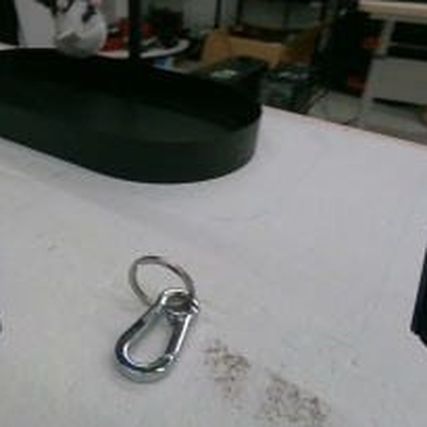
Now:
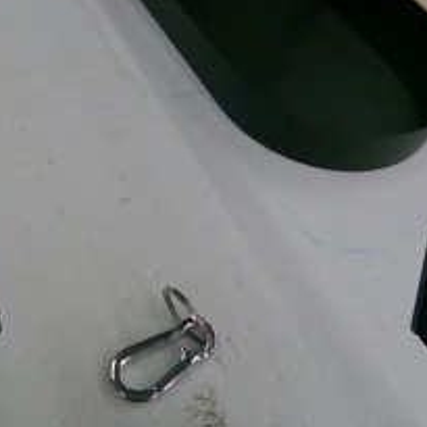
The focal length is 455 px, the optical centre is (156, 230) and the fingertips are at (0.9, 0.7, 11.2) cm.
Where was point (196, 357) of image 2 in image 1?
[187, 316]
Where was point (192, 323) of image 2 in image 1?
[167, 295]
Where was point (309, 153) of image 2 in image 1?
[184, 170]
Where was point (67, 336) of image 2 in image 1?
[57, 358]
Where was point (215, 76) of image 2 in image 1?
[82, 149]
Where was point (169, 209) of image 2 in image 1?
[95, 240]
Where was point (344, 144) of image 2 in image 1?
[206, 150]
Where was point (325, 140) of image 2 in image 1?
[190, 151]
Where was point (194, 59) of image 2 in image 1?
[58, 147]
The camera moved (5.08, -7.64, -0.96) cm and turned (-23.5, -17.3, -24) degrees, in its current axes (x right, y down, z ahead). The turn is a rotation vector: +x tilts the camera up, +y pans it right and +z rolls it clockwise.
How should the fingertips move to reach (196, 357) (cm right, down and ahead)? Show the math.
Match in image 1: (187, 316)
Lens distortion: small
With the camera's turn undone = (187, 316) rotated by (23.5, 17.3, 24) degrees = (330, 167)
Shift in y = 167 - 357 = -190 px
Pixels from centre = 167 - 230 = -63 px
Depth = (focal length × move down - pixels from centre × move ahead) / shift = (455 × (-7.64) - (-63) × (-0.96)) / (-190) = (-3476.2 - 60.48) / (-190) = -3536.68 / (-190) = 18.6 cm
Right of the camera = (x - centre x) × depth / focal length = (196 - 156) × 18.6 / 455 = 1.6 cm
Down from the camera = (y - centre y) × depth / focal length = (357 - 230) × 18.6 / 455 = 5.2 cm
From the fingertips = (right, down, depth) - fingertips = (1.6, 5.2, 18.6) - (0.9, 0.7, 11.2) = (0.7, 4.5, 7.4) cm
Would closing now pinch that exact spot? no
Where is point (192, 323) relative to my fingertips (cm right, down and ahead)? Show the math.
Match in image 1: (167, 295)
Lens distortion: small
With the camera's turn undone = (167, 295) rotated by (23.5, 17.3, 24) degrees = (320, 137)
Shift in y = 137 - 323 = -186 px
Pixels from centre = 137 - 230 = -93 px
Depth = (focal length × move down - pixels from centre × move ahead) / shift = (455 × (-7.64) - (-93) × (-0.96)) / (-186) = (-3476.2 - 89.28) / (-186) = -3565.48 / (-186) = 19.2 cm
Right of the camera = (x - centre x) × depth / focal length = (192 - 156) × 19.2 / 455 = 1.5 cm
Down from the camera = (y - centre y) × depth / focal length = (323 - 230) × 19.2 / 455 = 3.9 cm
From the fingertips = (right, down, depth) - fingertips = (1.5, 3.9, 19.2) - (0.9, 0.7, 11.2) = (0.6, 3.2, 8.0) cm
Would closing now pinch that exact spot? no
